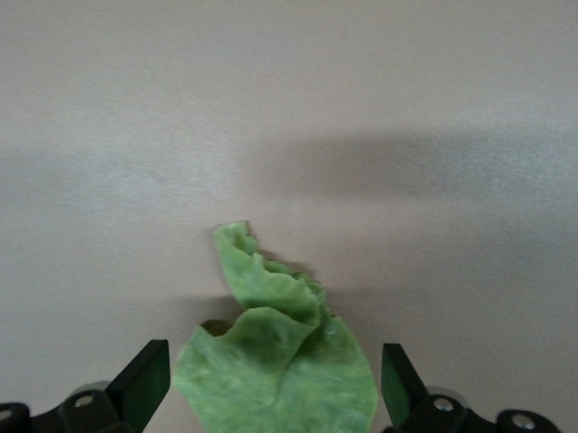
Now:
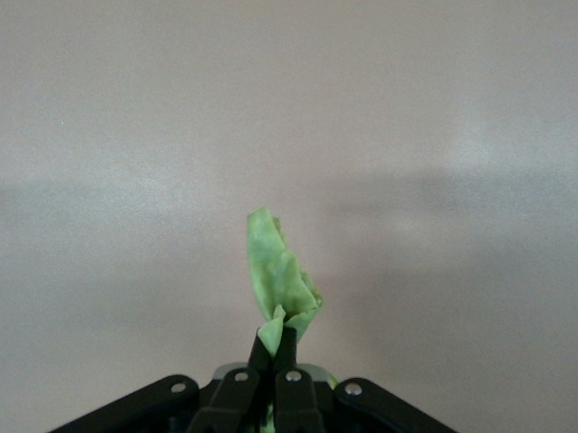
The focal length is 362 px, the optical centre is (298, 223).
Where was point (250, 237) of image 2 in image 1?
moved
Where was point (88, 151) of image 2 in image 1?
[188, 116]
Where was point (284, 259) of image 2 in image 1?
moved
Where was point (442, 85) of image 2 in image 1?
out of view
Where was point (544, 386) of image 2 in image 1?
out of view
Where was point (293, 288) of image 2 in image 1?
moved
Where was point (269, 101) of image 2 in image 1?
[469, 33]
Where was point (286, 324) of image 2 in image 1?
on the gripper
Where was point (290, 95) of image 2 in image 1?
[504, 23]
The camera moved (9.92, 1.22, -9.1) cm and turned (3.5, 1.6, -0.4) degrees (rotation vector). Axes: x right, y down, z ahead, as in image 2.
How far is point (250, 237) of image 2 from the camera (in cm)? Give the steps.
In image 1: it moved, so can't triangulate
Depth ≈ 16.0 cm
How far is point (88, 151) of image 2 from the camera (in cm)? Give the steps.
In image 1: (188, 116)
Lens distortion: small
With the camera's turn undone = (188, 116) rotated by (-3.5, -1.6, 0.4) degrees = (179, 138)
Disparity in x = 179 - 88 = 91 px
Pixels from centre = 179 - 298 = -119 px
Depth = (focal length · move right - pixels from centre · move ahead) / disparity = (362 · 9.92 - (-119) · (-9.1)) / 91 = (3591.04 - 1082.9) / 91 = 2508.14 / 91 = 27.6 cm
